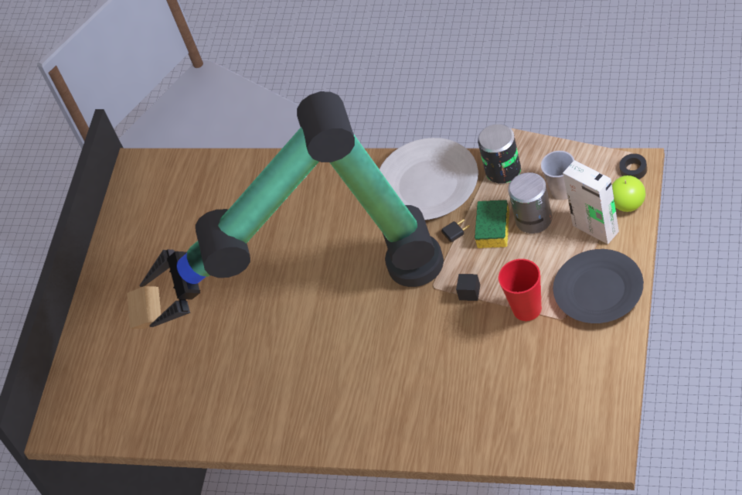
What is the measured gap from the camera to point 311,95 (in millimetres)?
3086

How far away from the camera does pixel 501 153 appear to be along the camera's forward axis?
3453 mm

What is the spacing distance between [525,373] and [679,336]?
1157 millimetres

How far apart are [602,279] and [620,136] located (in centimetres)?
145.2

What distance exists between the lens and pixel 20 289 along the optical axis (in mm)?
4847

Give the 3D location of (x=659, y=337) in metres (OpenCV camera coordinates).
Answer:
(0.719, 0.224, 4.325)

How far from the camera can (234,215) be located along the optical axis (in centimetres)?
313.5

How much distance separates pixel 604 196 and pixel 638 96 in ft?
5.17

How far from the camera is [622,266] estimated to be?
334.0 centimetres

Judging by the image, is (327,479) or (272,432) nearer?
(272,432)

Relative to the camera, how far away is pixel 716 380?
4.22m

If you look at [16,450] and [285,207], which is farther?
[285,207]

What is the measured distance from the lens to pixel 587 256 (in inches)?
132.58

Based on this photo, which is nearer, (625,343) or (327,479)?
(625,343)

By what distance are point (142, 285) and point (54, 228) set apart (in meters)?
1.66

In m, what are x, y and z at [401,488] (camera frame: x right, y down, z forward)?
(0.074, 0.586, 4.224)

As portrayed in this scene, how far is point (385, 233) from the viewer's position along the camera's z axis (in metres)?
3.33
